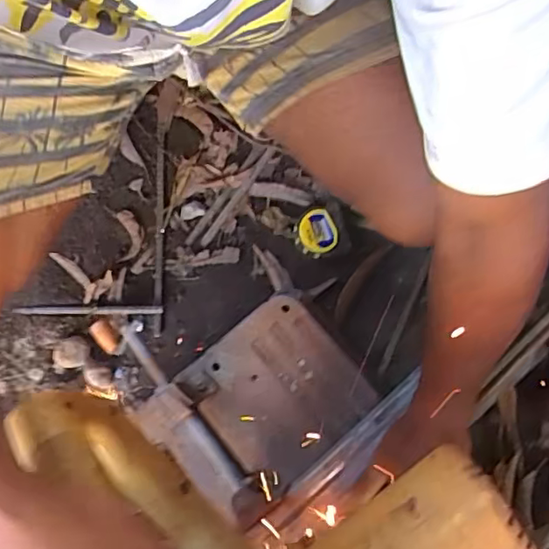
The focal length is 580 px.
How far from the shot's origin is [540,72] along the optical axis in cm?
28.3

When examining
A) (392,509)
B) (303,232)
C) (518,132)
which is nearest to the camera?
(518,132)

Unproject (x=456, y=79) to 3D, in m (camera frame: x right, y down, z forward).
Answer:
(0.095, -0.102, 0.305)

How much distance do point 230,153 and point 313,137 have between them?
0.30m

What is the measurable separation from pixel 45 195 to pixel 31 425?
32.7 centimetres

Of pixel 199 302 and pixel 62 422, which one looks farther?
pixel 199 302

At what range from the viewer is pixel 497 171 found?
33.3 cm

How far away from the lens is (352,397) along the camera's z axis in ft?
2.20

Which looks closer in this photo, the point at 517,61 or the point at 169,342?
the point at 517,61

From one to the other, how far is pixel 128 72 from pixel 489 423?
0.58m

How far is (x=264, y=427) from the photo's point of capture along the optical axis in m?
0.67

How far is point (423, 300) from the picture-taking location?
0.74 m

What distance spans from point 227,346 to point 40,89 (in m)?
0.34

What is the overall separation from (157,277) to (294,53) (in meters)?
0.40

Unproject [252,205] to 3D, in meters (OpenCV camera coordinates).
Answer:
(-0.031, -0.096, 0.802)

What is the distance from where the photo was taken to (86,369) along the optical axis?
2.505ft

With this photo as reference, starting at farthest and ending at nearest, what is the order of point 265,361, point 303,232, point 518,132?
point 303,232, point 265,361, point 518,132

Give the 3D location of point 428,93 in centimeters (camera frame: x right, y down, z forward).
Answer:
(8.6, -10.1, 32.5)

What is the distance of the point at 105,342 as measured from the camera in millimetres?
716

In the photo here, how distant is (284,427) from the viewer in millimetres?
669

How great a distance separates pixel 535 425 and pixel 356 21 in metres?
0.53

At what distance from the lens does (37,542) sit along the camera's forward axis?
24.1 centimetres
